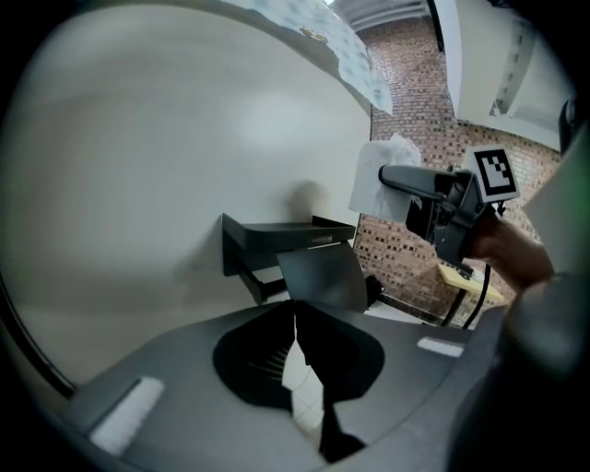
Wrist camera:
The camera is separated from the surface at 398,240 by 1.63 m.
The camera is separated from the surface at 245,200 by 0.19 m.
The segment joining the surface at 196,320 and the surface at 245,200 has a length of 0.20 m.
